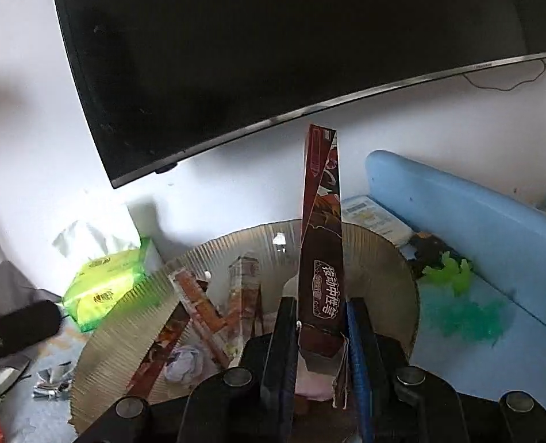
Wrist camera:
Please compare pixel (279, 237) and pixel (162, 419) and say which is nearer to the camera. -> Pixel (162, 419)
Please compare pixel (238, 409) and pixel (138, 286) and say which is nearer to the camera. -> Pixel (238, 409)
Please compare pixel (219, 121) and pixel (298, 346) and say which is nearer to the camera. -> Pixel (298, 346)
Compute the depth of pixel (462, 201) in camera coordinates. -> 27.7 centimeters
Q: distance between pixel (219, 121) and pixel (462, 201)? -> 24.6 centimeters
